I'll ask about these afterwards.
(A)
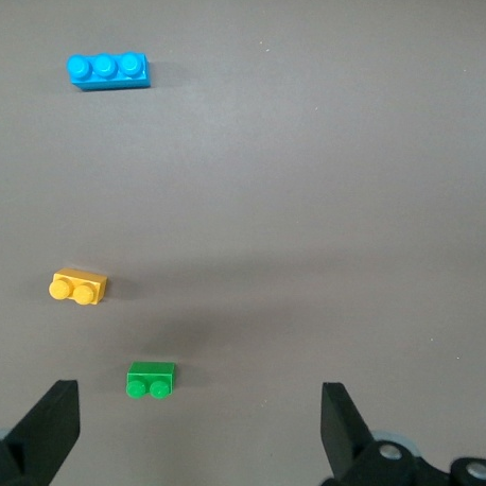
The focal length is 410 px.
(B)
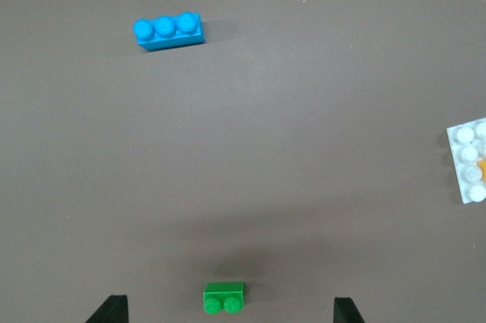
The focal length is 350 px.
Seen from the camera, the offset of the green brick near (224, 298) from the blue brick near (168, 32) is 7.7 cm right, 39.9 cm down and 5.1 cm forward.
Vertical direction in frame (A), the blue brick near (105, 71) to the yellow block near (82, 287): down.
